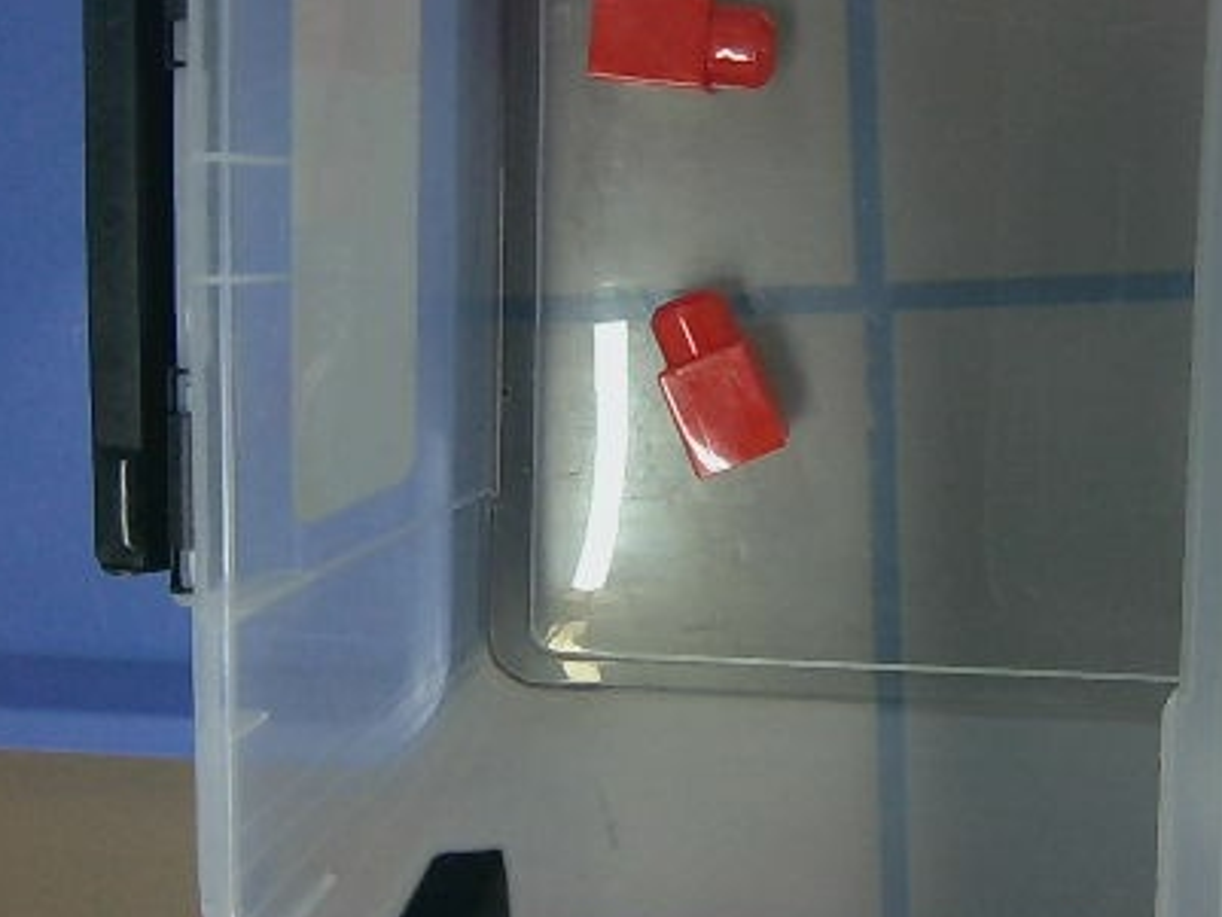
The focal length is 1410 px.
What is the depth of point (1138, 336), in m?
0.483
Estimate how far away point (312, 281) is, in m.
0.354
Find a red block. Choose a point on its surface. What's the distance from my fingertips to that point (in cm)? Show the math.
Where the fingertips would meet: at (931, 875), depth ≈ 16.0 cm
Red block: at (723, 406), depth ≈ 45.3 cm
Forward = object depth - fingertip depth = 45.3 - 16.0 = 29.3 cm
Right of the fingertips ≈ -4.4 cm
Down from the fingertips ≈ -4.5 cm
Straight-line distance = √(forward² + right² + down²) = √(29.3² + (-4.4)² + (-4.5)²) = 30.0 cm
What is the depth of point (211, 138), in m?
0.315
